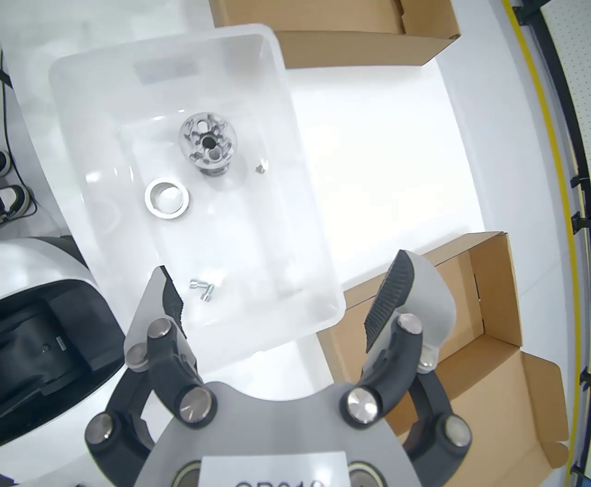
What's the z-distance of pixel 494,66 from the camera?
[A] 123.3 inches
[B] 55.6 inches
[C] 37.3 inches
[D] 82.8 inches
[C]
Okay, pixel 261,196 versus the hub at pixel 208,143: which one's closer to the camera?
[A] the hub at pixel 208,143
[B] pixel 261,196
[A]
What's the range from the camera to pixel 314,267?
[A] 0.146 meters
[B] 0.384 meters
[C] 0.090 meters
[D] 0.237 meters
[D]
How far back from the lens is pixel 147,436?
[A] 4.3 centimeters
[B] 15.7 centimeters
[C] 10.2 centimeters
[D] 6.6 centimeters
[D]
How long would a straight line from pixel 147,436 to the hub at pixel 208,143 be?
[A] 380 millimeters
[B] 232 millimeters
[B]
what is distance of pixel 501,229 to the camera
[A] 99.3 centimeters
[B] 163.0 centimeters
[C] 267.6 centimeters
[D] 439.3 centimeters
[A]
